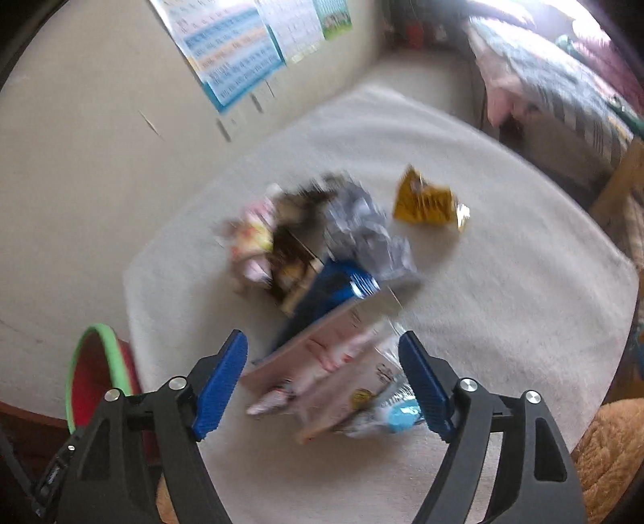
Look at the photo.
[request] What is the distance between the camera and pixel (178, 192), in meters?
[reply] 0.580
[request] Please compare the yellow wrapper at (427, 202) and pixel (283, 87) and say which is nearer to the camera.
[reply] yellow wrapper at (427, 202)
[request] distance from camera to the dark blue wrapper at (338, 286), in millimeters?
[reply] 158
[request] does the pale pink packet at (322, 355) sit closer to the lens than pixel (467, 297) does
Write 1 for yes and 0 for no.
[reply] 1
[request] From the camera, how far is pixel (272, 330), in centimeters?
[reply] 21.1
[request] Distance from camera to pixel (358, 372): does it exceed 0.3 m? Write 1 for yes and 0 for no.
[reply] 0
